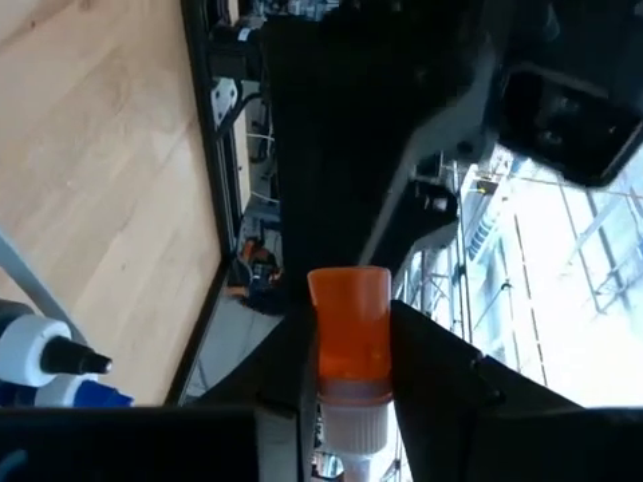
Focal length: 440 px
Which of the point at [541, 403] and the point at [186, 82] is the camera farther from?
the point at [186, 82]

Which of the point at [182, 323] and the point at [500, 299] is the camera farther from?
the point at [500, 299]

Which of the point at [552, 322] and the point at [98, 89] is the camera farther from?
the point at [552, 322]

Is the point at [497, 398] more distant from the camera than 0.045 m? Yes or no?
yes

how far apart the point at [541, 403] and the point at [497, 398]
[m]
about 0.006 m

